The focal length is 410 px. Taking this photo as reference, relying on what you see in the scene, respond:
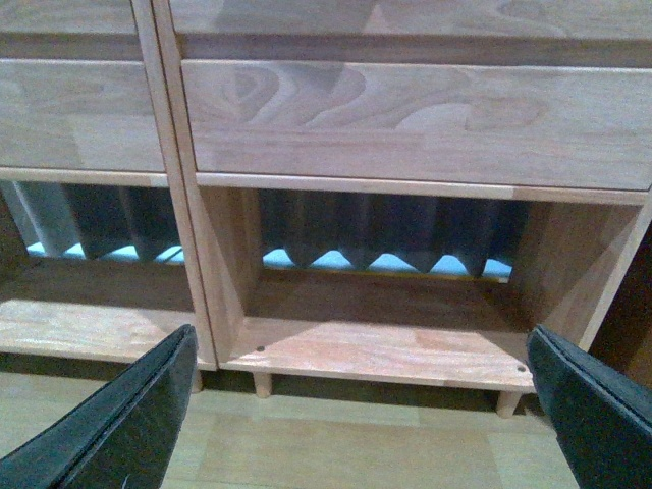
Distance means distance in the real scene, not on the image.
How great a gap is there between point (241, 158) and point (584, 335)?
1.750 feet

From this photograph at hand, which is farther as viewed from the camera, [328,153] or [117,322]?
[117,322]

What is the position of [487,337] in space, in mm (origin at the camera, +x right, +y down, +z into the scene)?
(296, 162, 742)

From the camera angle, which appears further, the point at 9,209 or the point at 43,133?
the point at 9,209

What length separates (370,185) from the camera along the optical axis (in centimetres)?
47.1

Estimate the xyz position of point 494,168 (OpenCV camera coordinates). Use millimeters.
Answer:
(188, -90, 451)

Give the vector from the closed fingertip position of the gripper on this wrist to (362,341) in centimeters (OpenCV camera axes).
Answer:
(5.7, 14.4, 63.1)

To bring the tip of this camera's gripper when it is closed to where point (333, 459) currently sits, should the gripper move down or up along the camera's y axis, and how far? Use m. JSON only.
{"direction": "down", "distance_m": 0.321}

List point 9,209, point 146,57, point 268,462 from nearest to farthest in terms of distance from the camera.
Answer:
point 146,57 < point 268,462 < point 9,209

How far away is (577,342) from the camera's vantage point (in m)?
0.595

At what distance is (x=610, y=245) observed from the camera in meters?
0.519

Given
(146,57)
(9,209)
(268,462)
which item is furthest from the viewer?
(9,209)

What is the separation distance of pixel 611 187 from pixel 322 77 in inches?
13.54

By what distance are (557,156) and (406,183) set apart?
0.538ft

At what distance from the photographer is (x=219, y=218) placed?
60.2 cm

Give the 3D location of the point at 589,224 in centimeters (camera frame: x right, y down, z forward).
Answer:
(37.2, -3.5, 56.9)

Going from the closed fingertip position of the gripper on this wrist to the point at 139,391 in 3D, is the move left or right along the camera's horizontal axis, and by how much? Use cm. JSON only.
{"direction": "left", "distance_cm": 4.3}

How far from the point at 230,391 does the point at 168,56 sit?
59.5 cm

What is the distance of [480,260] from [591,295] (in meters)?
0.327

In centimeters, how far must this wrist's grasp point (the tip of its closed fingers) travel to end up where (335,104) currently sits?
36.1

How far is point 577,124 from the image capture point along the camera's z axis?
41.8 cm

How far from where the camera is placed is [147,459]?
0.079m

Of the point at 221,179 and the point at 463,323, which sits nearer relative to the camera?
the point at 221,179

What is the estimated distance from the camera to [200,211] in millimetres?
522

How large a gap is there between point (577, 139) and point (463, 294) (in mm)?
485

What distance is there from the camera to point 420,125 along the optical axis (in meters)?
0.429

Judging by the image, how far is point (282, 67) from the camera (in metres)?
0.406
